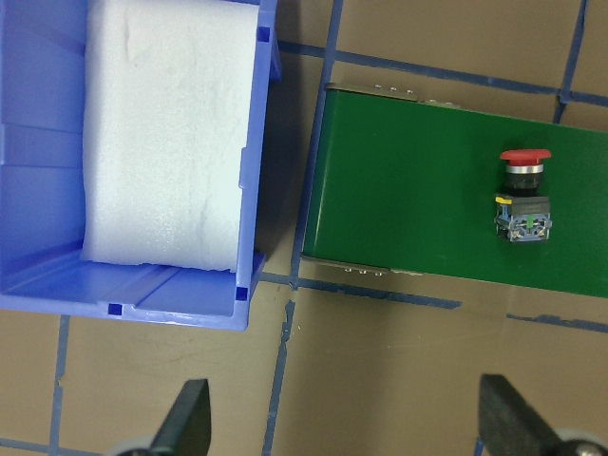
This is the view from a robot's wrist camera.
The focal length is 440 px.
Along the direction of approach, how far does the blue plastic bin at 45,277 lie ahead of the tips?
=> around 220 mm
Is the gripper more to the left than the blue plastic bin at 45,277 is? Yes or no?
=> no
